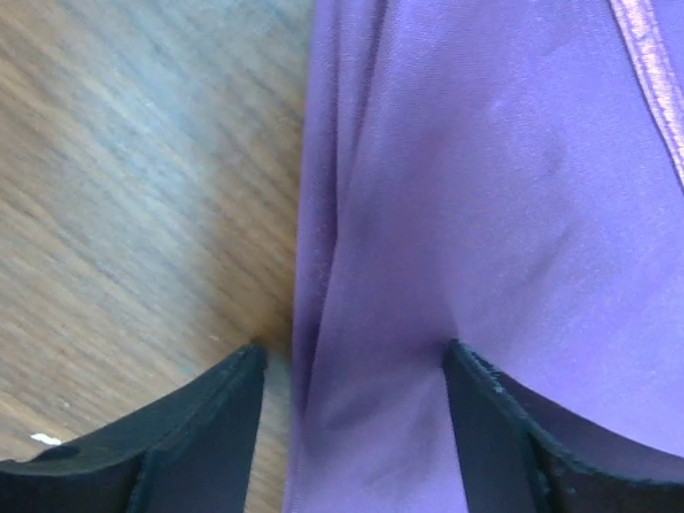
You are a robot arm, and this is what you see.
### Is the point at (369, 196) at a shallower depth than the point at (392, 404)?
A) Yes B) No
A

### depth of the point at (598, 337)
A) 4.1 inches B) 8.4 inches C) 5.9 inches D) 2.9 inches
C

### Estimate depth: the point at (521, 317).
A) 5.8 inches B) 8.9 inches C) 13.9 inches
A

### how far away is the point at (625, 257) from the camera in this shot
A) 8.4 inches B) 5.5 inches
B

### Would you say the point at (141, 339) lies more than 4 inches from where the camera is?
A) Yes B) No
A

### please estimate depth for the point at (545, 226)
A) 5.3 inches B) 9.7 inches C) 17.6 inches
A

